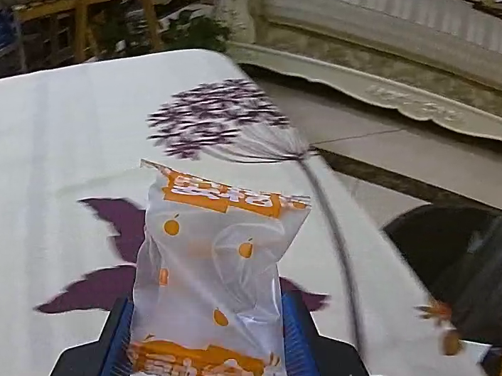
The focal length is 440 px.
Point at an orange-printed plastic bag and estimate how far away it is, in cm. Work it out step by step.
Location: (207, 280)
Edges: (137, 270), (279, 294)
Apparent size = sqrt((279 - 137)**2 + (294 - 270)**2) = 144 px
True size ~ 4.0 cm
Distance from the camera = focal length * true size / apparent size = 440 * 4.0 / 144 = 12.2 cm
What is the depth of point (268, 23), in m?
1.518
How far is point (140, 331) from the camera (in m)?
0.110
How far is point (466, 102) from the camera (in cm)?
134.2
